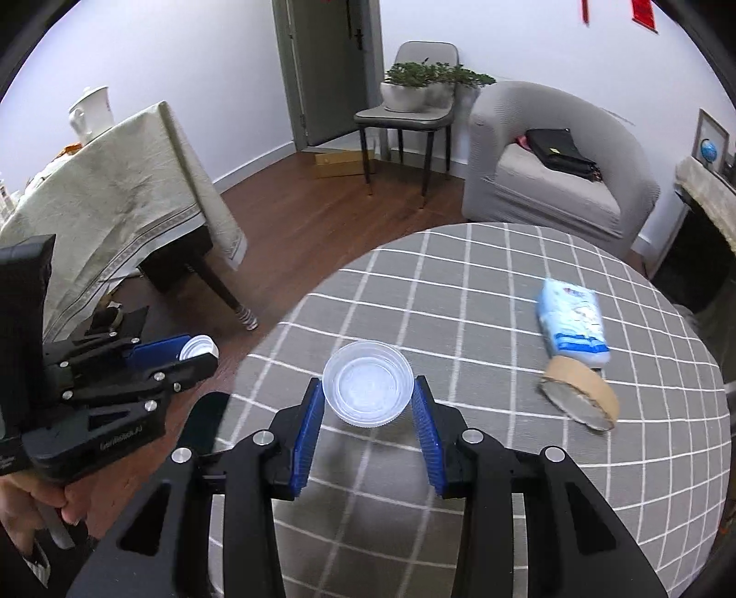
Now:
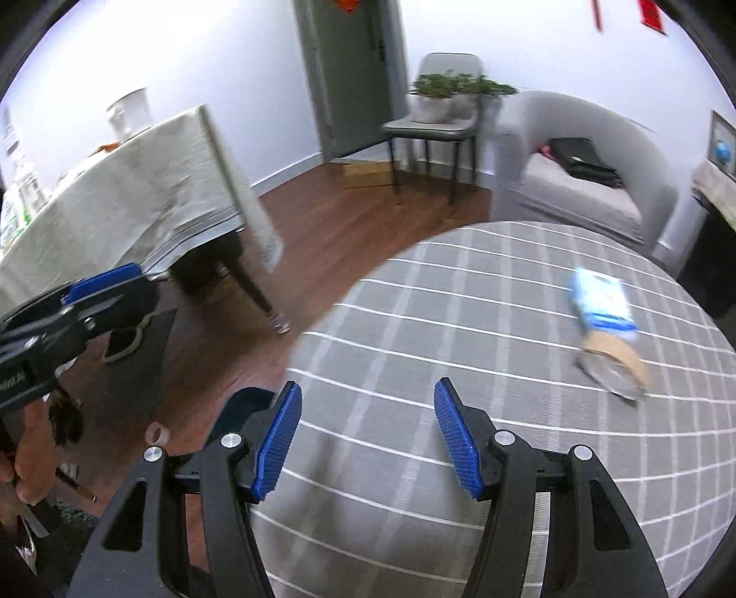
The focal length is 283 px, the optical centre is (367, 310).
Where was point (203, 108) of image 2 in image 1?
[162, 106]
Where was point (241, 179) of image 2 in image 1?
[202, 176]
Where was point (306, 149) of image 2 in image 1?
[279, 138]
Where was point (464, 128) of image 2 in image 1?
[439, 117]
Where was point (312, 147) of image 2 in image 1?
[285, 136]
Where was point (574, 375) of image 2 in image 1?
[536, 401]
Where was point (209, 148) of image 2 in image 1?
[169, 146]
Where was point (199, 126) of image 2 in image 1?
[159, 124]
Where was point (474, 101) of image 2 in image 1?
[450, 90]
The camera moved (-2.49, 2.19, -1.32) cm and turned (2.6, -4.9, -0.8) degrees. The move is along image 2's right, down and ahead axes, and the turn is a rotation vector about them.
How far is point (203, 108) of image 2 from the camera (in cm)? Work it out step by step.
Same point in image 1: (162, 106)
Lens distortion: too large to triangulate
Estimated depth: about 37.7 cm
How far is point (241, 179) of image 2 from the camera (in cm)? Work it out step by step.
Same point in image 1: (202, 176)
Lens distortion: too large to triangulate
Estimated depth: about 50.6 cm
